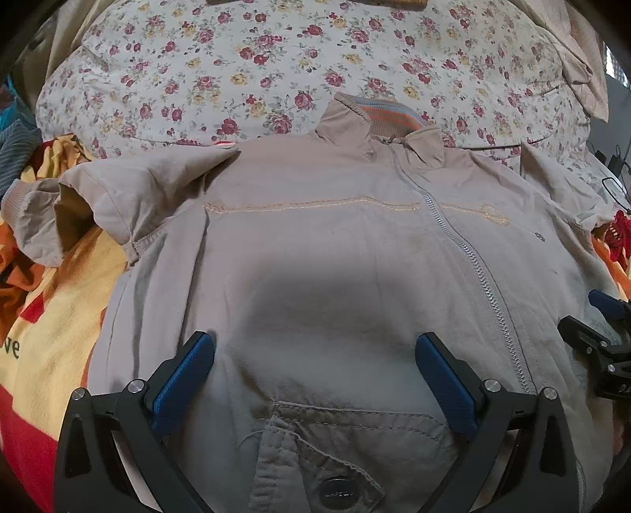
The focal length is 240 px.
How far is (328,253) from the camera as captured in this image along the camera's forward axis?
141mm

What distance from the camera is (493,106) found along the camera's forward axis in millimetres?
290

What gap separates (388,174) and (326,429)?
0.783 feet

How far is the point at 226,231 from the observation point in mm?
155

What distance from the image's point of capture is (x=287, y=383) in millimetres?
87

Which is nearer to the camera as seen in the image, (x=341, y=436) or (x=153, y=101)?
(x=341, y=436)

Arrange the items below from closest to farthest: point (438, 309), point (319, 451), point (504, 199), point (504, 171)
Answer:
point (319, 451)
point (438, 309)
point (504, 199)
point (504, 171)

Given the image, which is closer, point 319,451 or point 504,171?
point 319,451

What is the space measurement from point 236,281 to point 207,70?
1.195ft

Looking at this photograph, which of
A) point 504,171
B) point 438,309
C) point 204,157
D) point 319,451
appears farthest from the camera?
point 504,171

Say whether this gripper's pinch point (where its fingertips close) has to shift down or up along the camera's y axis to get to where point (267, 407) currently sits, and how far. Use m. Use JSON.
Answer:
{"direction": "down", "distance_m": 0.021}

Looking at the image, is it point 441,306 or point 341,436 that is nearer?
point 341,436

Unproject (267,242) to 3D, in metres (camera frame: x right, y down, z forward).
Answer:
(-0.030, -0.013, 0.146)

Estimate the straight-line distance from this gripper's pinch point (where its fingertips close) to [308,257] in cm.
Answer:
3.9

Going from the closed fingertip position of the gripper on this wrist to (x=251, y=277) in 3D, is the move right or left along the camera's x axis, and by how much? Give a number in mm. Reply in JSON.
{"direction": "left", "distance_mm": 34}

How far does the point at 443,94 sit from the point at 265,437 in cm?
46.4

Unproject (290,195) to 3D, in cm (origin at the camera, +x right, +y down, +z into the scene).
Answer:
(-2.0, -5.6, 19.3)

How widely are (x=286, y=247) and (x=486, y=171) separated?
1.018ft

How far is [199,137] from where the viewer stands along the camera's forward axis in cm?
29.4

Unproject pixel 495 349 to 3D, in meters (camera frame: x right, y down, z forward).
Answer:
(0.095, 0.045, 0.096)

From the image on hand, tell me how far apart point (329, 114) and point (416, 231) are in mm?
210

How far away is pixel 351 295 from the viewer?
0.120m

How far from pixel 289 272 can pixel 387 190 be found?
134mm

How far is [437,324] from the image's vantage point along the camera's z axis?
0.109 metres

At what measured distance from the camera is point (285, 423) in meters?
0.076

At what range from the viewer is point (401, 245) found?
0.150m

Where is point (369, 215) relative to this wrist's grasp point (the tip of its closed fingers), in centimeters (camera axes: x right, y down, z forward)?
(4.0, -7.1, 4.3)
